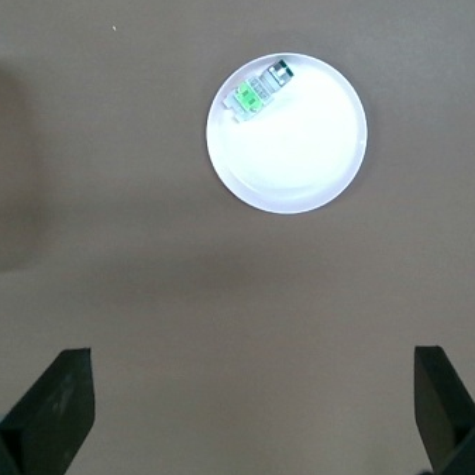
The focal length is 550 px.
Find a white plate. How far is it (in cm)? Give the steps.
Location: (288, 161)
Edge pixels: (230, 76), (343, 189)
Apparent span = √((343 − 230)² + (189 − 76)²) = 160 px
True span ≈ 18.5 cm
Depth = focal length × true span / apparent span = 550 × 18.5 / 160 = 63.6 cm
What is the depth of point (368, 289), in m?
0.662
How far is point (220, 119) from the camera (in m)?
0.640
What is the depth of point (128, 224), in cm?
66.0
